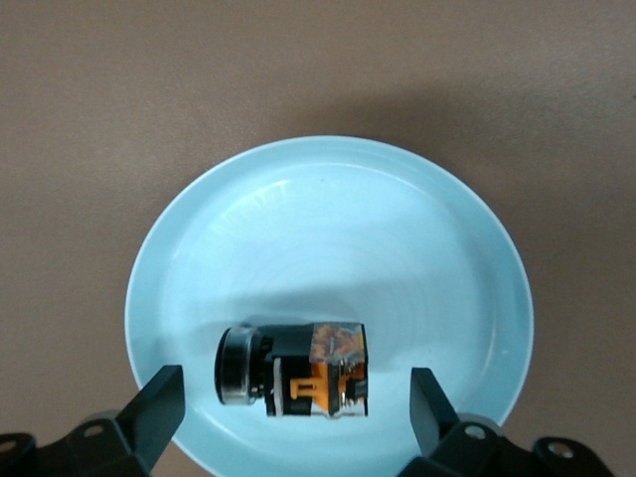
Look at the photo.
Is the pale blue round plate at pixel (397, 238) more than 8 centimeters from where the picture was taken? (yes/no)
Yes.
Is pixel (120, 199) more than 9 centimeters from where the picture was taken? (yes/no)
Yes.
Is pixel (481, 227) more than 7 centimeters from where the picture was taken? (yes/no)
Yes.
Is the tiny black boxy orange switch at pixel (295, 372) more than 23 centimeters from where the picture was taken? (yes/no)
No.
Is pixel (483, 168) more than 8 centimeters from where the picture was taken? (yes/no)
Yes.
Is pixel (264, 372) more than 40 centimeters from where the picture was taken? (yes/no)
No.
